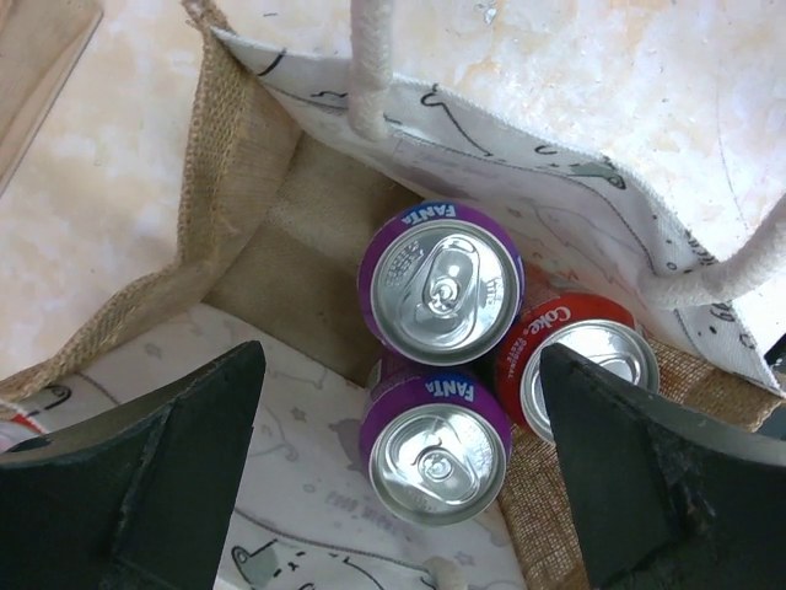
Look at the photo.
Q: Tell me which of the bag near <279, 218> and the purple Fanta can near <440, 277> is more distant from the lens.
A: the bag
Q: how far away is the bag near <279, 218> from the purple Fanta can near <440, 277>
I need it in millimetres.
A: 139 millimetres
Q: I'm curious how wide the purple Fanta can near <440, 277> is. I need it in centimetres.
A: 6.0 centimetres
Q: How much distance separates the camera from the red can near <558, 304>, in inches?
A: 7.4 inches
